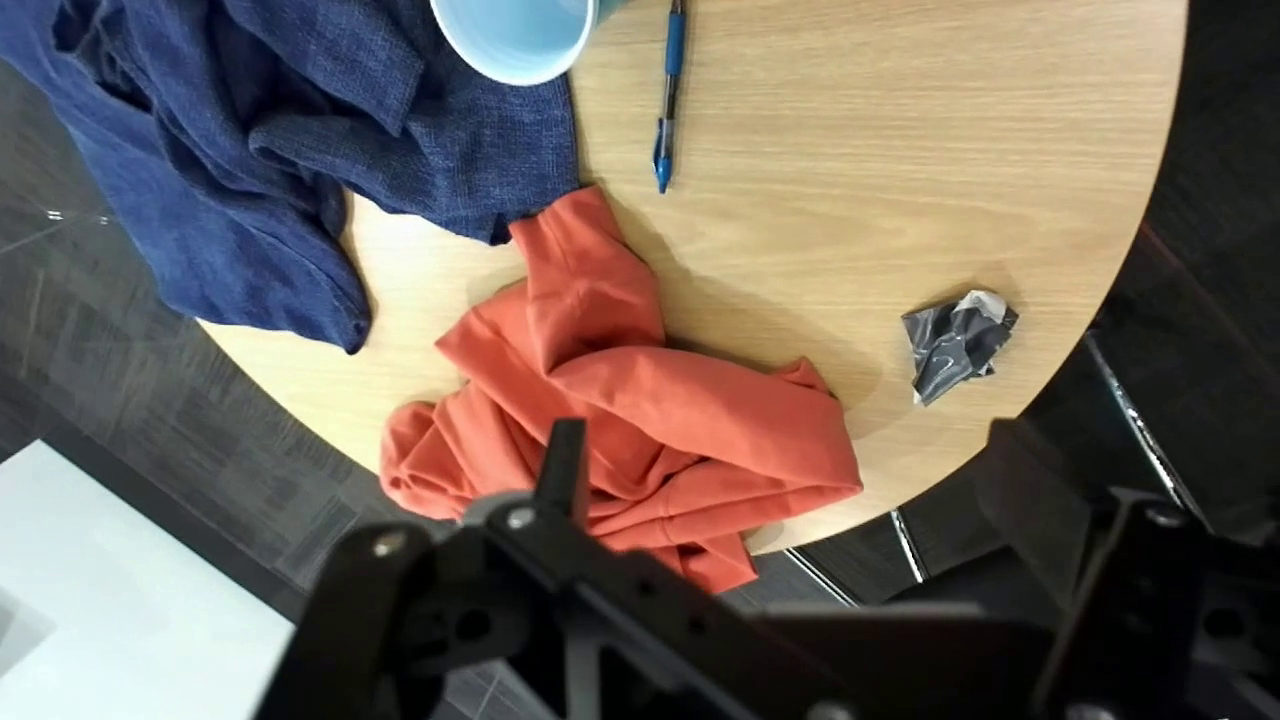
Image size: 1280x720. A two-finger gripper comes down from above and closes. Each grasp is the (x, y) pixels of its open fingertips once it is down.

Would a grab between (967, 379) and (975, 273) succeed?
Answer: Yes

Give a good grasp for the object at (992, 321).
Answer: [[896, 352], [1008, 355]]

